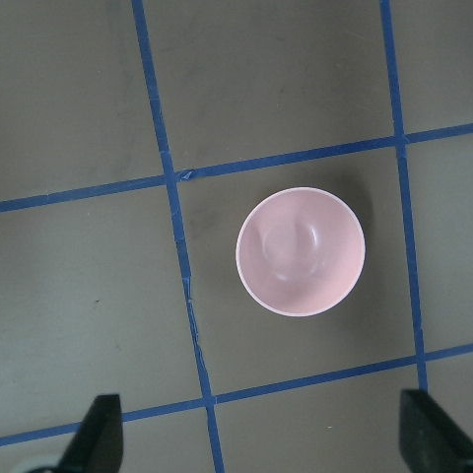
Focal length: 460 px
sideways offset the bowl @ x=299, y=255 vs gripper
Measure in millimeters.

62 mm to the right

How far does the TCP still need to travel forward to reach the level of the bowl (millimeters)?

Around 310 mm

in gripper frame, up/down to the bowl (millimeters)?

8 mm up

